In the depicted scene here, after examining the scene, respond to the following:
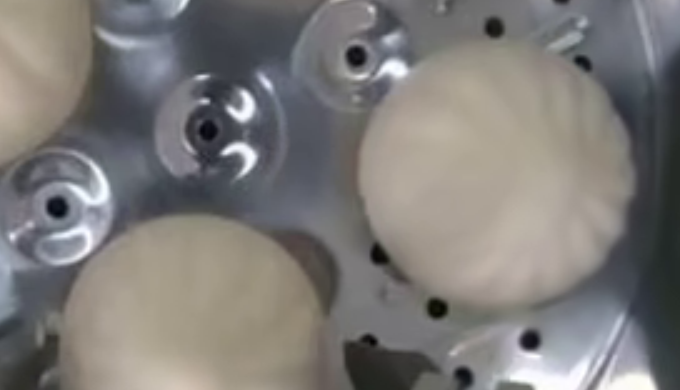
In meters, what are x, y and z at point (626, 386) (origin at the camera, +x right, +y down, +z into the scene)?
(0.078, 0.054, 0.252)

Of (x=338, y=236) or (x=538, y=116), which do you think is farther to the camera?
(x=338, y=236)

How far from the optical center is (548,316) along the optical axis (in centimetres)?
26.8

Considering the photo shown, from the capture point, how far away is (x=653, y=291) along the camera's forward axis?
10.06 inches

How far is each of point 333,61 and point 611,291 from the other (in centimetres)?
10.7

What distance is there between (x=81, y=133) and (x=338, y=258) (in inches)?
3.40

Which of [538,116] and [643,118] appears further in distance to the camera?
[643,118]

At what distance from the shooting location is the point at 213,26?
9.68 inches

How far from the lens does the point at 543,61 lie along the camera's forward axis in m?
0.236

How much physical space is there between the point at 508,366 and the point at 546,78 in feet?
0.299

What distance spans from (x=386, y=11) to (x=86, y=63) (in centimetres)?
9.3

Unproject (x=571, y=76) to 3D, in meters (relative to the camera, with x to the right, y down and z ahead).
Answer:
(0.060, -0.032, 0.236)

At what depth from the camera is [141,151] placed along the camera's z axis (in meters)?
0.242

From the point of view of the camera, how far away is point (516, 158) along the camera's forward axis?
220 mm

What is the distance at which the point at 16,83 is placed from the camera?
197mm

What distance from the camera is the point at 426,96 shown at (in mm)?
229

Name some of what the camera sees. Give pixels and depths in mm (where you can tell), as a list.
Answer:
- cream-white pleated steamed bun (196, 328)
- perforated steel tray (208, 123): 246 mm

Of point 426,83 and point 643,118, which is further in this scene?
point 643,118
